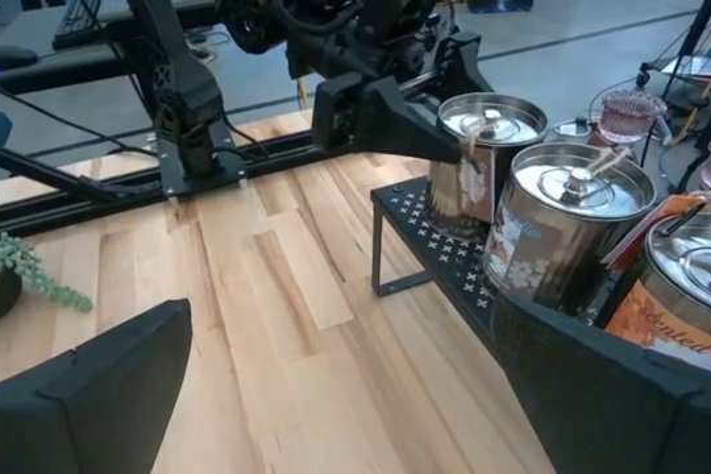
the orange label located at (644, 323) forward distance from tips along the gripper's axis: 0.08 m
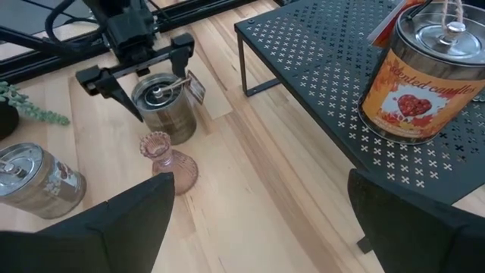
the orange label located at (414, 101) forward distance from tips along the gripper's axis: 0.09 m
